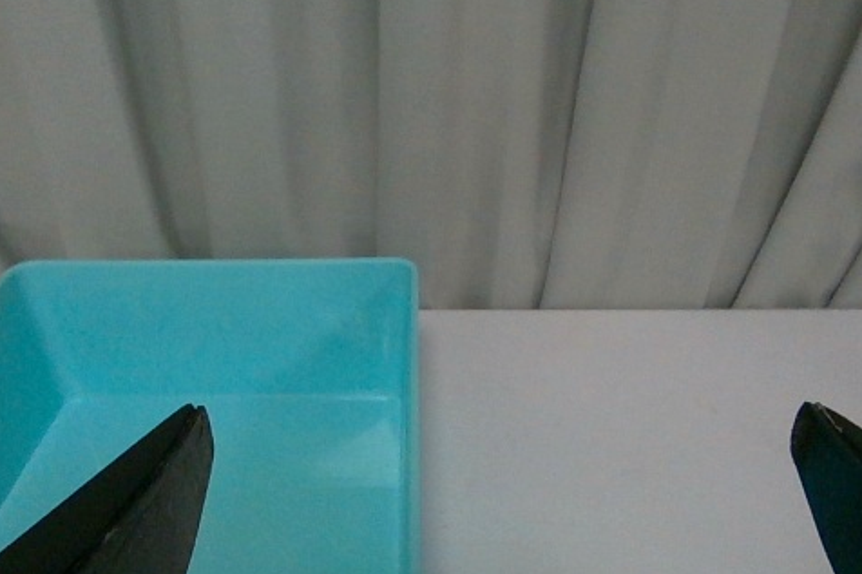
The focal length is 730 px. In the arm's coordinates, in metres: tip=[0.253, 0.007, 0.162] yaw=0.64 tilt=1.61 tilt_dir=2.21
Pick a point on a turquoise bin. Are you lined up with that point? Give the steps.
Turquoise bin: at (71, 361)
Where the gripper would land, going straight down: below the image
Offset right in the image: about -0.231 m
Offset up in the image: about 0.296 m
Image right, in the arm's axes = (cos(yaw), sin(yaw)) = (cos(0.64), sin(0.64)) = (0.802, 0.597)
Image up, in the arm's axes = (-sin(yaw), cos(yaw)) = (-0.597, 0.802)
Move = offset right * image right + offset up * image up = -0.231 * (0.802, 0.597) + 0.296 * (-0.597, 0.802) = (-0.362, 0.099) m
Goal = tip + move = (0.253, 0.007) + (-0.362, 0.099) = (-0.109, 0.106) m
Length of the move = sqrt((-0.362)^2 + 0.099^2) = 0.375 m
Lined up (within 0.02 m)? 0.375 >= 0.02, so no
